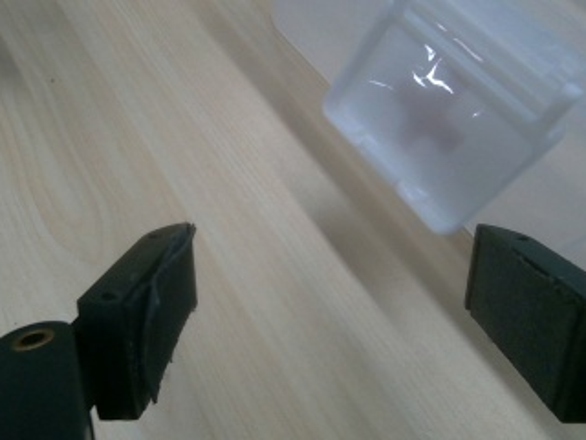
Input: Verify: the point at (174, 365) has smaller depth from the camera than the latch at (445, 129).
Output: no
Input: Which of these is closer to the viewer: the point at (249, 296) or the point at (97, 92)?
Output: The point at (249, 296), by the look of it.
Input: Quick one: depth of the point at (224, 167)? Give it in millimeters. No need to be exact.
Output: I'd estimate 204 mm.
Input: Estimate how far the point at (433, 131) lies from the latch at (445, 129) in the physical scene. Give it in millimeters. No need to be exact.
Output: Just about 5 mm.
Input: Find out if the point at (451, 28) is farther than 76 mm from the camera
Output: yes
